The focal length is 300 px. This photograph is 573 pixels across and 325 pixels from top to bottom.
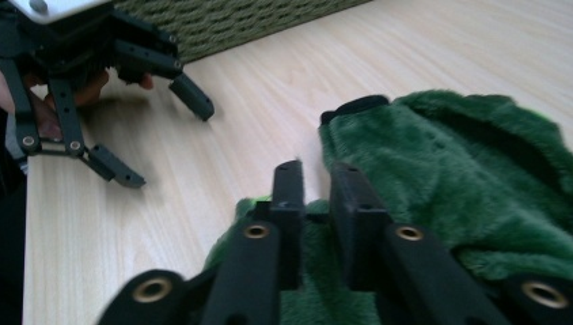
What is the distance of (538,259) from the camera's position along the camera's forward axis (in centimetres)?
12.0

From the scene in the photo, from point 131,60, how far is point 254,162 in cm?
12.1

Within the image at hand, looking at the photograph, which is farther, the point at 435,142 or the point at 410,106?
the point at 410,106

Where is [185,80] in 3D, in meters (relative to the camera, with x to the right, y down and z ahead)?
(-0.083, -0.067, 0.242)

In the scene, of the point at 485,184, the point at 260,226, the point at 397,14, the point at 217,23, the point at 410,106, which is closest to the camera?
the point at 260,226

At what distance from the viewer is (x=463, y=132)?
215 mm

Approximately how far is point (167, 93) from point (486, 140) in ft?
0.912

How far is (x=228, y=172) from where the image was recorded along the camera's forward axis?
8.94 inches

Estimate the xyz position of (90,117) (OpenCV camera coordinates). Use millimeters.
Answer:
(-188, -43, 281)

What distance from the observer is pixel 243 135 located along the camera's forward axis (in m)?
0.249

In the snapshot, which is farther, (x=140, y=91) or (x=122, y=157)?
(x=140, y=91)

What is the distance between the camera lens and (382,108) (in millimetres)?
191

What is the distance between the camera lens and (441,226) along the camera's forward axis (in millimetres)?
136

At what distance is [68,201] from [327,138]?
0.200 m

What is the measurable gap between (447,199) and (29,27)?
0.246 m

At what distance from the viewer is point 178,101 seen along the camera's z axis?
28.4 cm

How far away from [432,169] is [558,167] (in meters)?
0.082

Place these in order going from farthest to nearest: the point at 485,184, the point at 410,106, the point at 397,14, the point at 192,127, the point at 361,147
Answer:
the point at 397,14, the point at 192,127, the point at 410,106, the point at 361,147, the point at 485,184

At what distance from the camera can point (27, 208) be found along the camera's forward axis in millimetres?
220

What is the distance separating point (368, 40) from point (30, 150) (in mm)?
311

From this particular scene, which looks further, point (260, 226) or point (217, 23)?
point (217, 23)

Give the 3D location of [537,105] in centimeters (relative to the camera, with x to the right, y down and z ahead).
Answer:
(21.0, -4.8, 24.5)

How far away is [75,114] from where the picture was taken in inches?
7.49
